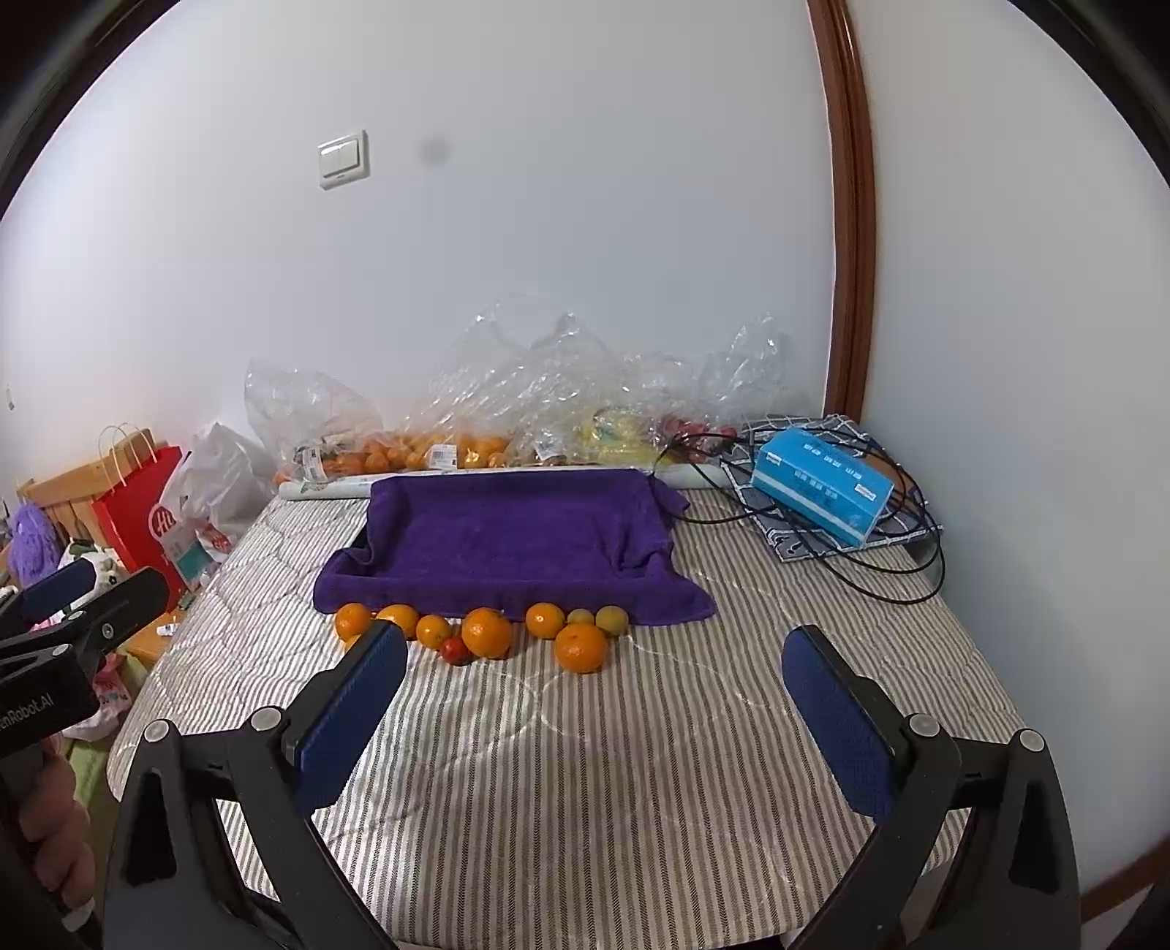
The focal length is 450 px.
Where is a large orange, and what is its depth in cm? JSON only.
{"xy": [485, 631], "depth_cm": 34.7}
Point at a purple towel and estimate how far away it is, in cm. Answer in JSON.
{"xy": [448, 546], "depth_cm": 49.5}
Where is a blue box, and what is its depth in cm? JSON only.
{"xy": [818, 479], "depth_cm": 44.6}
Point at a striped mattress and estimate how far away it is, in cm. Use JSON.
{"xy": [659, 799], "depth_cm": 25.1}
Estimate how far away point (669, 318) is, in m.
0.646
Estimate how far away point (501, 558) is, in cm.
47.4
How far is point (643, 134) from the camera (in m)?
0.494
